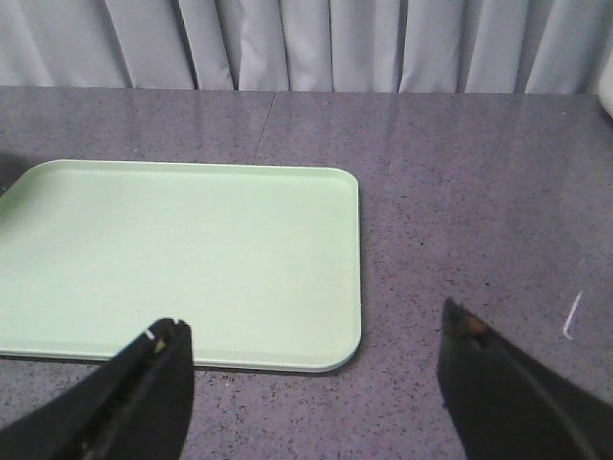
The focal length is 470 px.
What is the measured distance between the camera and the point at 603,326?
36.6 cm

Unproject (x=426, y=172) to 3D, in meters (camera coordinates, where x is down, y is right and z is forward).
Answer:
(-0.054, 0.142, 0.546)

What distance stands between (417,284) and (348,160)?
21.2 cm

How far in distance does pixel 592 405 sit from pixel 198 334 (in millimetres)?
325

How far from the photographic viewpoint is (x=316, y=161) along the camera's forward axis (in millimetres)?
570

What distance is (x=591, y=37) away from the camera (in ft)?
2.152

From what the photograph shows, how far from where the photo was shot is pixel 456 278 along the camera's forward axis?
1.346ft

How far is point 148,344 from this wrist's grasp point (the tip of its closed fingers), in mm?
40

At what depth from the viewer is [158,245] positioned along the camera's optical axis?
1.465ft

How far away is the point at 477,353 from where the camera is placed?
0.302 feet

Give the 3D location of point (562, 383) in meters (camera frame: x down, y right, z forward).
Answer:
(0.027, 0.043, 0.079)

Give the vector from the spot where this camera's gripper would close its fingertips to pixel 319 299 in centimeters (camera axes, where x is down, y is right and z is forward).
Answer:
(3.5, 1.0, 27.6)

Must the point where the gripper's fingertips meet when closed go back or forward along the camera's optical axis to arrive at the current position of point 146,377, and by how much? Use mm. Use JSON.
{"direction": "back", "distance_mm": 28}

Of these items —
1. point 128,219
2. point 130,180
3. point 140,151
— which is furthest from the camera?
point 140,151

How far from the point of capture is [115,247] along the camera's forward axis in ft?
1.462

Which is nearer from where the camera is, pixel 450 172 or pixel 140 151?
pixel 450 172

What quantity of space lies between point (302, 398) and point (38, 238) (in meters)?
0.307

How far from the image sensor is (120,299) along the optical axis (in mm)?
394

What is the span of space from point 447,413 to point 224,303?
187 mm

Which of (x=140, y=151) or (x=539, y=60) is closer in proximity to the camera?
(x=140, y=151)

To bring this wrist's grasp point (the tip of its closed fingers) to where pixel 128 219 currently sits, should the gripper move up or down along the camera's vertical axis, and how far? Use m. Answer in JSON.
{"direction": "up", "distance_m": 0.031}

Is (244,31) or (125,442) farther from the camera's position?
(244,31)

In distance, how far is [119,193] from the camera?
517 millimetres

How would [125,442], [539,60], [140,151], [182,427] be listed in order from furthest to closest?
[539,60] → [140,151] → [182,427] → [125,442]

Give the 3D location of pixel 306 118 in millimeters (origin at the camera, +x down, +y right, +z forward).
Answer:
(-141, 5, 660)

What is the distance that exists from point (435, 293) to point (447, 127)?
1.008ft

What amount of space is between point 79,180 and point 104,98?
23.6cm
